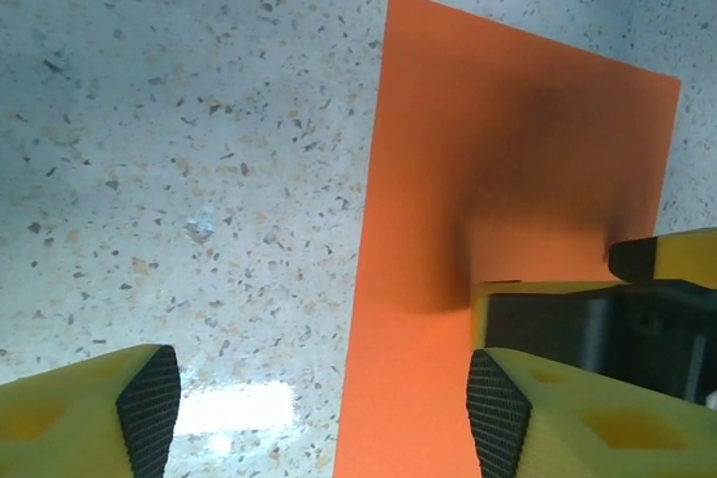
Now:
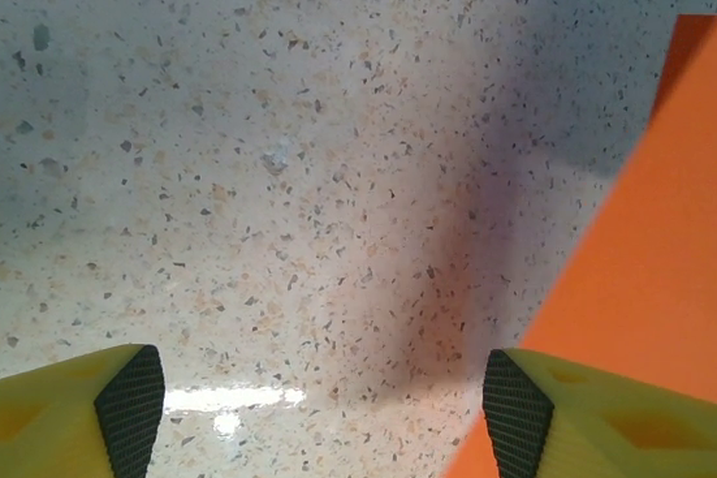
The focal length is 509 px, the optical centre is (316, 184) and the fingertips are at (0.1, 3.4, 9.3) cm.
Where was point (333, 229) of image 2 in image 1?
[266, 294]
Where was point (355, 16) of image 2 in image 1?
[282, 75]
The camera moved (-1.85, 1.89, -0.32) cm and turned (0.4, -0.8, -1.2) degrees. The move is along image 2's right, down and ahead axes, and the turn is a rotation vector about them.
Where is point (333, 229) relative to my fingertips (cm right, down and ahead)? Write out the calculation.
Same point in image 1: (266, 294)
Lens distortion: small
Without the rotation = (266, 294) rotated by (-0.4, 0.8, 1.2) degrees = (271, 297)
Parallax in y = 297 - 229 = 68 px
Pixels from centre = 297 - 184 = 113 px
Depth = (focal length * move down - pixels from centre * move ahead) / parallax = (509 * 1.89 - 113 * (-0.32)) / 68 = (962.01 - (-36.16)) / 68 = 998.17 / 68 = 14.7 cm
Right of the camera = (x - centre x) * depth / focal length = (333 - 316) * 14.7 / 509 = 0.5 cm
Down from the camera = (y - centre y) * depth / focal length = (229 - 184) * 14.7 / 509 = 1.3 cm
From the fingertips = (right, down, depth) - fingertips = (0.5, 1.3, 14.7) - (0.1, 3.4, 9.3) = (0.4, -2.1, 5.4) cm
Between the fingers? no
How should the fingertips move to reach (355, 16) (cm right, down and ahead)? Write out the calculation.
Same point in image 1: (282, 75)
Lens distortion: small
Without the rotation = (282, 75) rotated by (-0.4, 0.8, 1.2) degrees = (291, 78)
Parallax in x = 291 - 355 = -64 px
Pixels from centre = 291 - 316 = -25 px
Depth = (focal length * move right - pixels from centre * move ahead) / parallax = (509 * (-1.85) - (-25) * (-0.32)) / (-64) = (-941.65 - 8) / (-64) = -949.65 / (-64) = 14.8 cm
Right of the camera = (x - centre x) * depth / focal length = (355 - 316) * 14.8 / 509 = 1.1 cm
Down from the camera = (y - centre y) * depth / focal length = (16 - 184) * 14.8 / 509 = -4.9 cm
From the fingertips = (right, down, depth) - fingertips = (1.1, -4.9, 14.8) - (0.1, 3.4, 9.3) = (1.0, -8.3, 5.5) cm
Between the fingers? no
